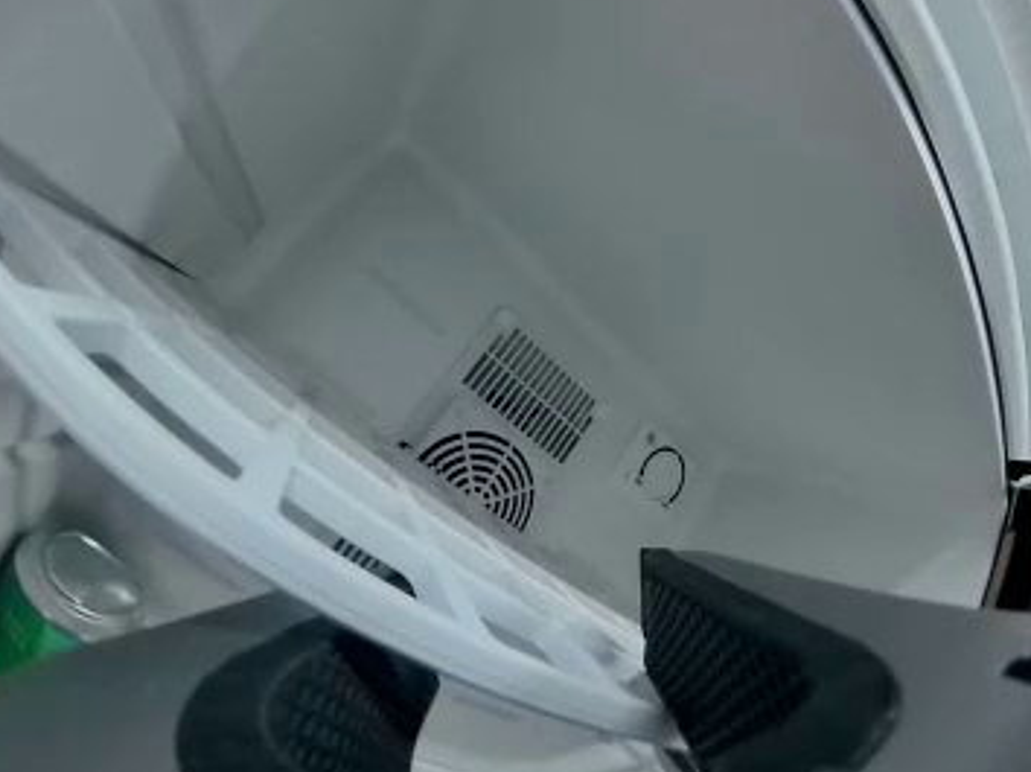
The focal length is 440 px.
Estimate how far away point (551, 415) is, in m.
0.264
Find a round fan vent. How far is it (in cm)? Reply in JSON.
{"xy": [473, 470], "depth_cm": 22.8}
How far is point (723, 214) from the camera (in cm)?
14.8
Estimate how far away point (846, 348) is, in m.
0.158
